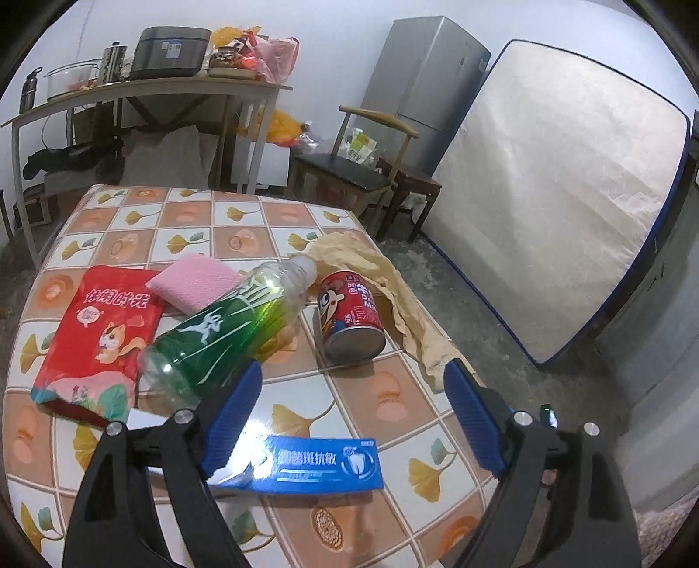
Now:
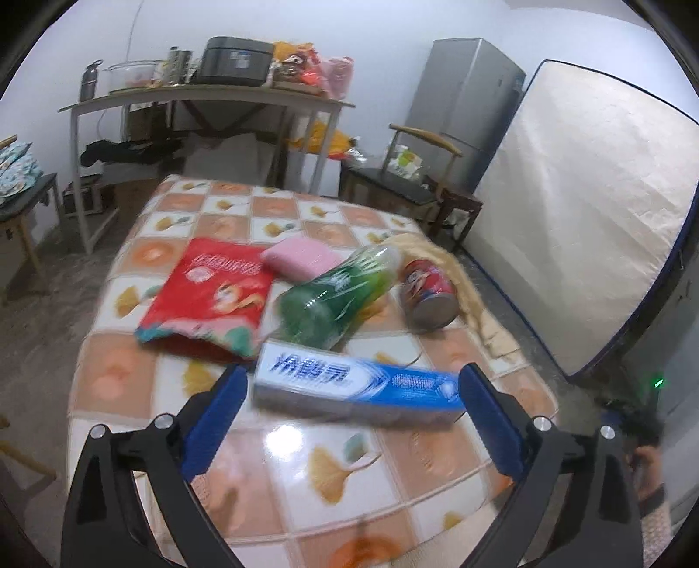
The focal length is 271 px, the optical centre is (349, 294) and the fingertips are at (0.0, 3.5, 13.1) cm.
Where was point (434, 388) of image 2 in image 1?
[337, 463]
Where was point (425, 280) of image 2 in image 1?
[337, 306]
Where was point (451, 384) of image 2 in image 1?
[363, 456]
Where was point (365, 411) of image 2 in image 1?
[247, 492]
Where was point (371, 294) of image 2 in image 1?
[259, 334]
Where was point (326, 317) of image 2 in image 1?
[184, 381]
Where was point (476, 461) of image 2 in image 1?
[404, 533]
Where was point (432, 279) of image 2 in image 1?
[348, 303]
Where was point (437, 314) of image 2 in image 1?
[356, 348]
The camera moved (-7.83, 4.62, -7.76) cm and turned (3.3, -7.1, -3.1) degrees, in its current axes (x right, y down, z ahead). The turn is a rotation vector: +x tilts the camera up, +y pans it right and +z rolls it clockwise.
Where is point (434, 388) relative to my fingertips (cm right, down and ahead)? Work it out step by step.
Match in image 1: (337, 463)
Lens distortion: too large to triangulate
Estimated depth: about 24.6 cm
Right of the camera: about 8.3 cm
Down from the camera: about 9.2 cm
Offset = (right, down, depth) - fingertips = (8.3, 9.2, 24.6) - (0.0, 3.5, 13.1) = (8.3, 5.7, 11.5) cm
Between the fingers? no
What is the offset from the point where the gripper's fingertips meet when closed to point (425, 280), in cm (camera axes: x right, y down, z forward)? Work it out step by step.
Match in image 1: (337, 306)
Lens distortion: small
With the camera's turn undone = (337, 306) rotated by (-3.3, 7.1, 3.1) degrees = (370, 322)
Shift in x = 370 - 425 = -55 px
Pixels from centre = 370 - 349 = 21 px
Depth = (focal length * move right - pixels from centre * move ahead) / shift = (271 * (-7.83) - 21 * (-7.76)) / (-55) = (-2121.93 - (-162.96)) / (-55) = -1958.97 / (-55) = 35.6 cm
Right of the camera: about 10.2 cm
Down from the camera: about -1.9 cm
Offset = (right, down, depth) - fingertips = (10.2, -1.9, 35.6) - (0.0, 3.5, 13.1) = (10.2, -5.4, 22.5) cm
Between the fingers? no
